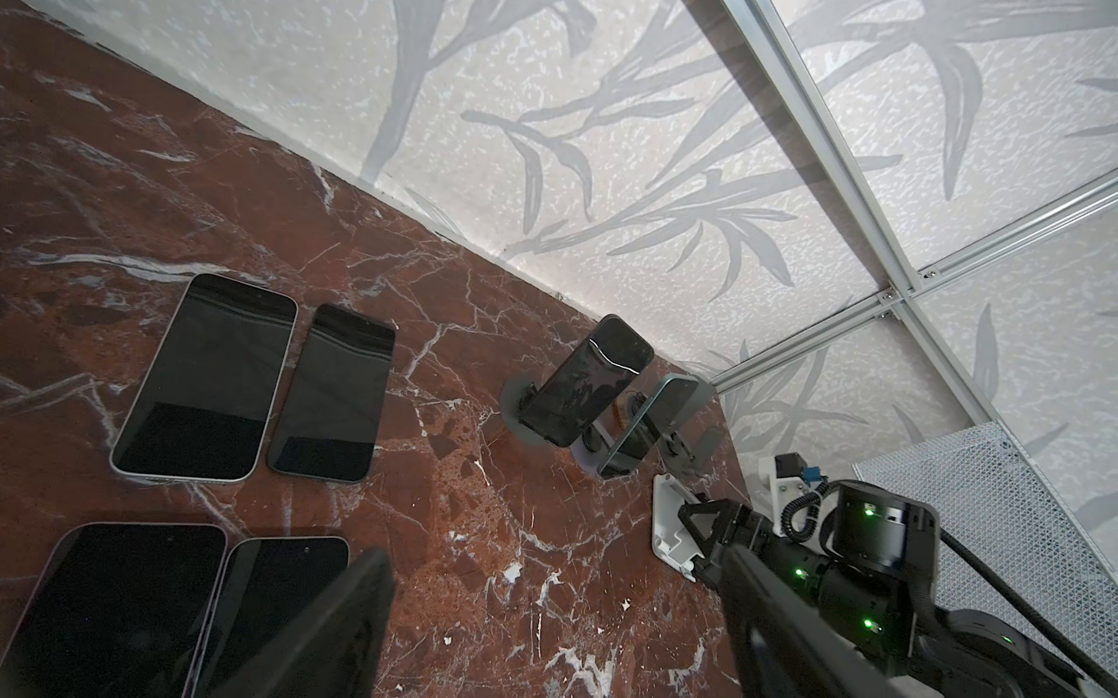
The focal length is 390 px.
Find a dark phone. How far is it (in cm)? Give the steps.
Pixel: (611, 357)
Opposite edges: (540, 435), (634, 331)
Size in pixels = sqrt((634 - 540)^2 + (435 - 331)^2) = 140 px
Actual size: about 14.5 cm
Depth = focal length * actual size / size in pixels = 390 * 14.5 / 140 = 40.4 cm
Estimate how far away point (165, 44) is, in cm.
37.7
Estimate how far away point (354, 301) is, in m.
0.391
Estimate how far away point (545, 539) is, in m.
0.412
